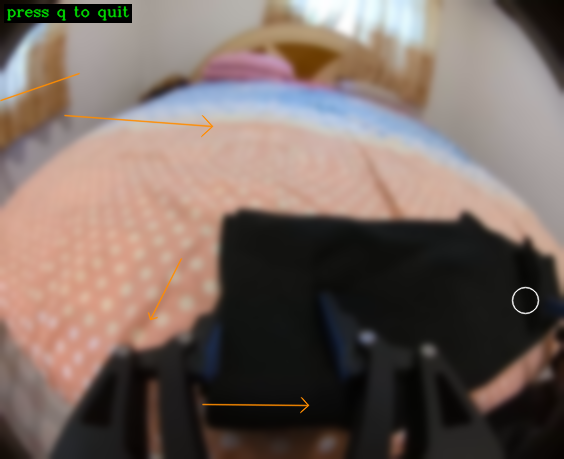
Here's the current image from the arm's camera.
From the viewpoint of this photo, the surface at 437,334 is 3.8 inches away.
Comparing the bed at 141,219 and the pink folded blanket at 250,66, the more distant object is the pink folded blanket.
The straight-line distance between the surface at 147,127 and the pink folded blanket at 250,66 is 43.0 inches.
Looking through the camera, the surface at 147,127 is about 13.5 inches away.
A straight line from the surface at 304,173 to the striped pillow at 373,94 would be 57.5 inches long.
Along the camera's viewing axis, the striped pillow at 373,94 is 44.9 inches out.
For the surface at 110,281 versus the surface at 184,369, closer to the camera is the surface at 184,369.
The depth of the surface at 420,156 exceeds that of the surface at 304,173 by 4.9 inches.
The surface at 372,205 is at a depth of 8.3 inches.
